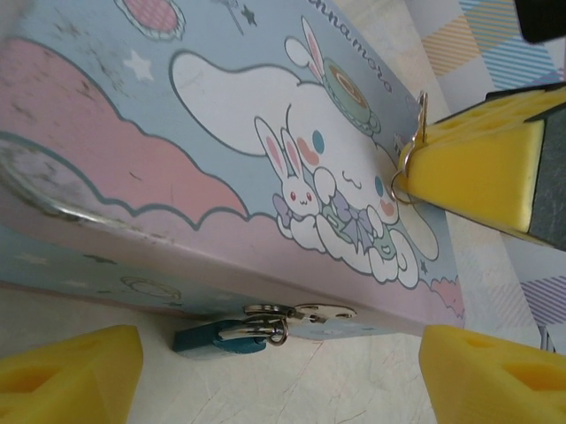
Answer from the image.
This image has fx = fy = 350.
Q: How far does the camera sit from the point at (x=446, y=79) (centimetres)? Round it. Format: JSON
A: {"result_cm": 70}
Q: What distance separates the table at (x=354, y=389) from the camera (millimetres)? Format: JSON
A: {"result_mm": 197}
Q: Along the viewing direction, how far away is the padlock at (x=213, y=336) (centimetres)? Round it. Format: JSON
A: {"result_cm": 12}
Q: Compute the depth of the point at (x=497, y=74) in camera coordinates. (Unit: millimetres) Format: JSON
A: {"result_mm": 643}
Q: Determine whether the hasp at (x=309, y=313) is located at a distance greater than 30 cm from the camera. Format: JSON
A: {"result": false}
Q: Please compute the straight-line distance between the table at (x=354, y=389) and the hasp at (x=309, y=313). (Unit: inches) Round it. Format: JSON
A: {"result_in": 5}
